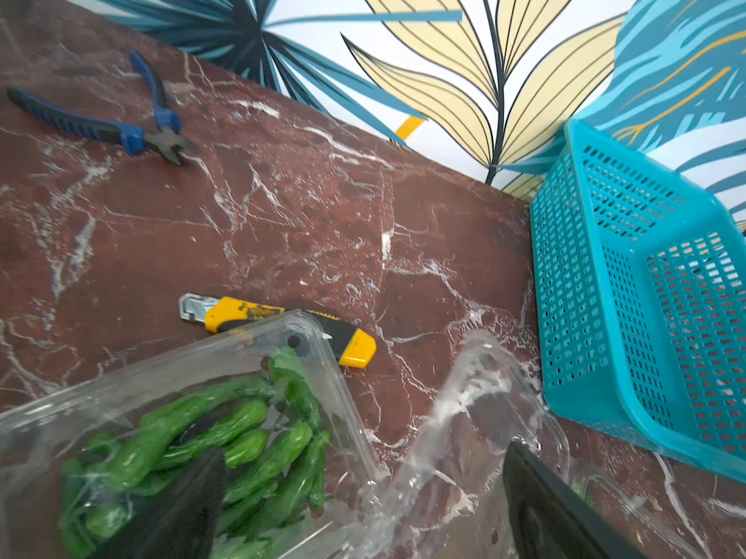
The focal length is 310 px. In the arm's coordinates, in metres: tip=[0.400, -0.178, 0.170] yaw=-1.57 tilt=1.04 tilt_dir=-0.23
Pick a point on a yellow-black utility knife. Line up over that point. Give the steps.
Yellow-black utility knife: pixel (225, 313)
Where the gripper would land: (289, 464)
Gap right in the image ≈ -0.056 m
Gap up in the image ≈ 0.096 m
Image right, in the arm's axes = (cos(yaw), sin(yaw)) = (cos(-1.57), sin(-1.57)) = (0.001, -1.000)
Image up, in the arm's axes = (-sin(yaw), cos(yaw)) = (1.000, 0.001)
Move = gap right * image right + gap up * image up = -0.056 * (0.001, -1.000) + 0.096 * (1.000, 0.001) = (0.096, 0.056) m
New position = tip + move = (0.400, -0.178) + (0.096, 0.056) = (0.496, -0.122) m
Distance to move = sqrt(0.096^2 + 0.056^2) = 0.111 m
Lined up to begin with (within 0.02 m)? 0.111 >= 0.02, so no
